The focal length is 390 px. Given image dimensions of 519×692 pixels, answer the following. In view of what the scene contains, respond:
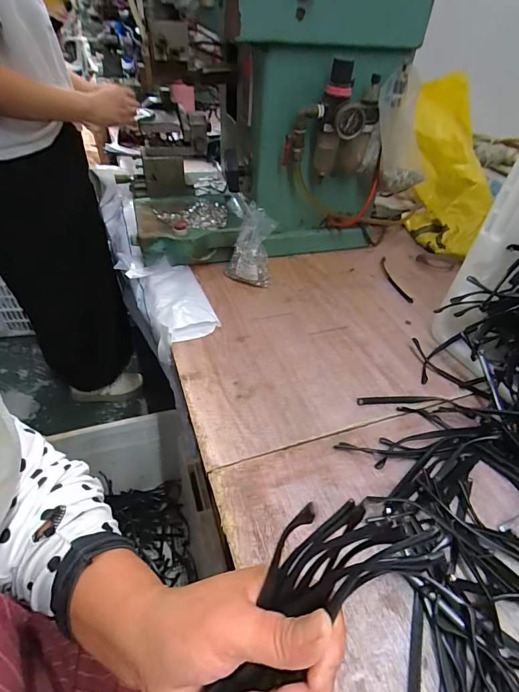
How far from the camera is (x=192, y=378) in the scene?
48.5 cm

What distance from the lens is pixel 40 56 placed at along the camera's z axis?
0.685 metres

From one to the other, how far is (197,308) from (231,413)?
18.7 cm

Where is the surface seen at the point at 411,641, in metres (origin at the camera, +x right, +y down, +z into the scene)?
(0.117, 0.227, 0.304)

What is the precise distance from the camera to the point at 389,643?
0.302m

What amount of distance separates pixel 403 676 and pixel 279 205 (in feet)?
2.056

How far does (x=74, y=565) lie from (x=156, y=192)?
0.660 m

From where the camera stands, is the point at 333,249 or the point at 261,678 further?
the point at 333,249

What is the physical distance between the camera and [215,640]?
0.620ft

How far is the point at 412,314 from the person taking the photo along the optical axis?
2.006ft

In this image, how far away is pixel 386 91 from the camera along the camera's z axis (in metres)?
0.549

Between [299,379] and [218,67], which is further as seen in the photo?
[218,67]

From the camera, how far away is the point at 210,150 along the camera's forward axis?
1.092 meters

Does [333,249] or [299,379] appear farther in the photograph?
[333,249]

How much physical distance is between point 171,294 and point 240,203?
226 mm

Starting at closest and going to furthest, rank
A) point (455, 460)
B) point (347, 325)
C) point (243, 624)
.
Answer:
point (243, 624)
point (455, 460)
point (347, 325)

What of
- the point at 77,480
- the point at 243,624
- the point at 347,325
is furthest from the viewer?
the point at 347,325

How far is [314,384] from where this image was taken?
493mm

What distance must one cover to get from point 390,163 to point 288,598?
594mm

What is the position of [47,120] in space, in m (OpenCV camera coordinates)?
(-0.419, -0.447, 0.781)

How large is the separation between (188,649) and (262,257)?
0.529m

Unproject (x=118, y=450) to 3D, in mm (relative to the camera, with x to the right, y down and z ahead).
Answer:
(-358, 263, 999)

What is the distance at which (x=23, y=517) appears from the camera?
268 mm
